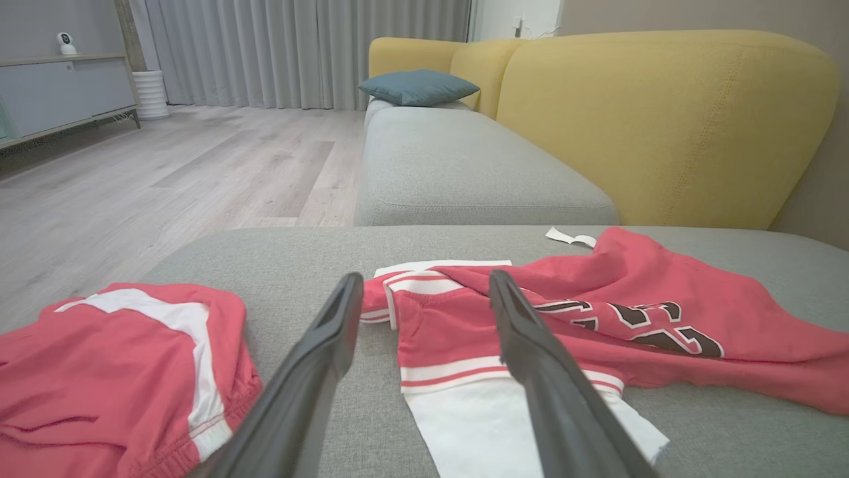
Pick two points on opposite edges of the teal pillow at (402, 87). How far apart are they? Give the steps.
Real span ≈ 64.5 cm
Edge pixels: (359, 87), (479, 87)
Apparent span = 479 - 359 = 120 px
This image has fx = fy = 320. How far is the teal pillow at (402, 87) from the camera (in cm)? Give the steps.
Depth = focal length * real span / apparent span = 320 * 64.5 / 120 = 172.0 cm
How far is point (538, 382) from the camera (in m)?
0.071
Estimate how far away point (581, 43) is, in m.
0.950
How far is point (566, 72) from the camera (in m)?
0.976
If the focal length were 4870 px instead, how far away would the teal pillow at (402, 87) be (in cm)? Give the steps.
Depth = focal length * real span / apparent span = 4870 * 64.5 / 120 = 2617.6 cm
